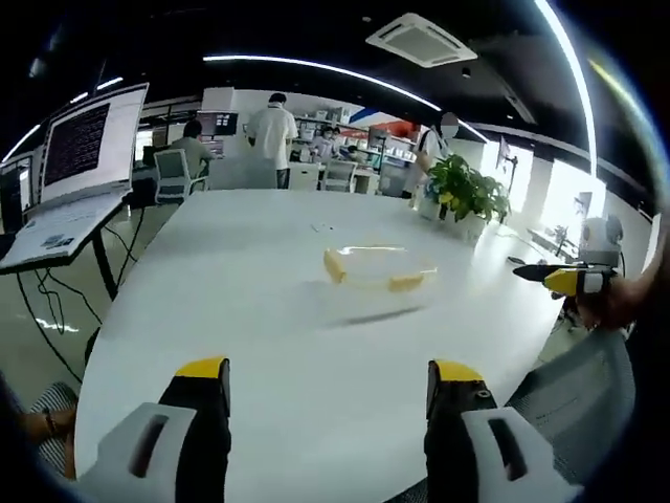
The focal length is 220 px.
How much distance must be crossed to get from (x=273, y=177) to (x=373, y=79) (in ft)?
13.749

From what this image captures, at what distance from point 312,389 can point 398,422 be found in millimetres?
98

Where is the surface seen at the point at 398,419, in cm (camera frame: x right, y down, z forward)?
(6.8, 16.4, 17.7)

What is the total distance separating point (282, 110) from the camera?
2.149m

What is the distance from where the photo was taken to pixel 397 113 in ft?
15.906

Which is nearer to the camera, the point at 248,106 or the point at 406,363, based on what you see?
the point at 406,363

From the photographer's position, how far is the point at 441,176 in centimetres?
80.9

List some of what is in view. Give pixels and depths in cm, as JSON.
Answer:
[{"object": "container", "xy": [377, 279], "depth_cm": 29.0}, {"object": "potted plant", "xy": [465, 194], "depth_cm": 72.5}, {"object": "table", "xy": [229, 314], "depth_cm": 28.1}]

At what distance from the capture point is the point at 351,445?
0.149 meters

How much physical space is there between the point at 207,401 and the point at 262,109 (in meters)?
2.873

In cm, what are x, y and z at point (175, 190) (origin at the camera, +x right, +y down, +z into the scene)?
(-168.0, -73.8, 186.3)

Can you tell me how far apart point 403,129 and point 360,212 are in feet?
19.156

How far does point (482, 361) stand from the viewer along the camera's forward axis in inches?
9.74

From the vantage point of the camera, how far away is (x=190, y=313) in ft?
0.867

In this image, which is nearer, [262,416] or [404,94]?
[262,416]

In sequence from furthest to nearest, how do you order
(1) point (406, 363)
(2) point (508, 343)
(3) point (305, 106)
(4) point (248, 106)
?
(3) point (305, 106)
(4) point (248, 106)
(2) point (508, 343)
(1) point (406, 363)

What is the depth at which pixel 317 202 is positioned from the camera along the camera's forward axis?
0.912 m

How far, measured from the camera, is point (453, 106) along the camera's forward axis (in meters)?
3.763
